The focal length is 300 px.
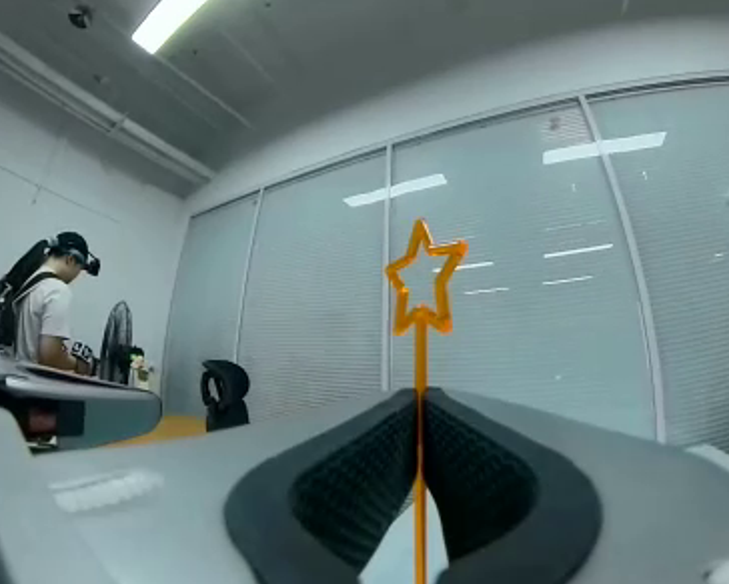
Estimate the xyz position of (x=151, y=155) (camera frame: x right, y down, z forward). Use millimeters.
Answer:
(-2077, -1195, 2472)

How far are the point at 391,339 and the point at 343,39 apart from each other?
2.489 m

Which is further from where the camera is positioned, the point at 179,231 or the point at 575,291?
the point at 179,231

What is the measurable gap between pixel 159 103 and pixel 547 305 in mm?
3976

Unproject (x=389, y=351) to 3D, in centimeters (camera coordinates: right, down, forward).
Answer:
(11.4, 28.1, 144.2)

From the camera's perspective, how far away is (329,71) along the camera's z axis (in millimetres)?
2252

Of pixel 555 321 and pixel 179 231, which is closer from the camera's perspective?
pixel 555 321

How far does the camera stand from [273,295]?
1942 mm

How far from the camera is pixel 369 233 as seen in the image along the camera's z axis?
164.1 cm

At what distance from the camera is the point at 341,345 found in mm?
1596

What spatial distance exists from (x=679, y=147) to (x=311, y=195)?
2.122 meters

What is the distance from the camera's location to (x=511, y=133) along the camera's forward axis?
1288 millimetres

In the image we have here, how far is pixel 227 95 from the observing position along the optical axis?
9.087 feet

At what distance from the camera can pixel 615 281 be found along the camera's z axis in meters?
0.944

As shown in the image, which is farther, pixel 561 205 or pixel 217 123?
pixel 217 123

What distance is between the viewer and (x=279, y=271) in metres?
1.962

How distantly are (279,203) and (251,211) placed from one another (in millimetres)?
319
